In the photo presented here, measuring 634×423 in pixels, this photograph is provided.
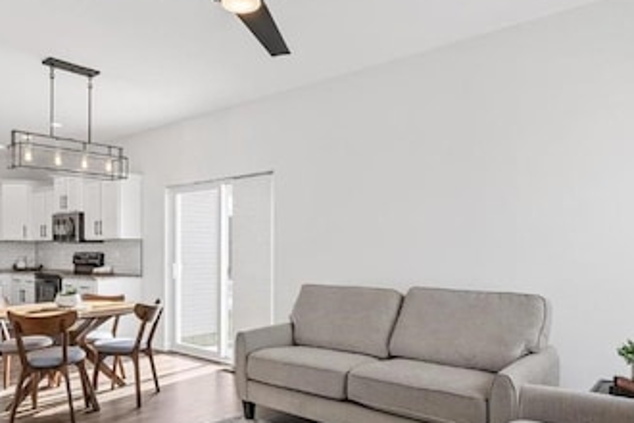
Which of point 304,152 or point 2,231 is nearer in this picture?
point 304,152

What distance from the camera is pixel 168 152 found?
6284mm

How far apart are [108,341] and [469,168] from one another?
129 inches

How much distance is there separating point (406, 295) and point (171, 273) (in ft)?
10.7

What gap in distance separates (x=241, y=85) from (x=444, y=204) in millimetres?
2129

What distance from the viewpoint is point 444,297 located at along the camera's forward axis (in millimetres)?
3702

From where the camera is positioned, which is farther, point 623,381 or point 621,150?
point 621,150

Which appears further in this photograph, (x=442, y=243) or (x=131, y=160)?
(x=131, y=160)

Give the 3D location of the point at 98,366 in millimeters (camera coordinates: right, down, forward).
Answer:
(-1847, 1309, 4245)

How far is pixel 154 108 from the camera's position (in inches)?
219

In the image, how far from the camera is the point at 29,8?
10.6 ft

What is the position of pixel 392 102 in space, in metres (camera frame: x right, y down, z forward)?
(0.58, -0.84, 4.38)

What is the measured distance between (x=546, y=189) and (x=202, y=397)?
3.04 m

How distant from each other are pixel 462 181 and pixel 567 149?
699mm

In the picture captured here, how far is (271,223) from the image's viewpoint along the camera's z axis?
17.1ft

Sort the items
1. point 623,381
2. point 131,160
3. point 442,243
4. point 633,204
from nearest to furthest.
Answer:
point 623,381, point 633,204, point 442,243, point 131,160

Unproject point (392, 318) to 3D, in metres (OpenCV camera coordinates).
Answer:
(0.53, 0.78, 3.86)

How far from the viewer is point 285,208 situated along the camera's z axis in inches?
197

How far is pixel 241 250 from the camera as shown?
217 inches

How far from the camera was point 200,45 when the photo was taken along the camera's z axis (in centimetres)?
391

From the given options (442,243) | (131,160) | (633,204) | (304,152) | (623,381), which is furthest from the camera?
(131,160)

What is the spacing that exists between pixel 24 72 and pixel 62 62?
47 cm

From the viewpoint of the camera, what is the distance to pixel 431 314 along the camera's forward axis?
12.0 feet
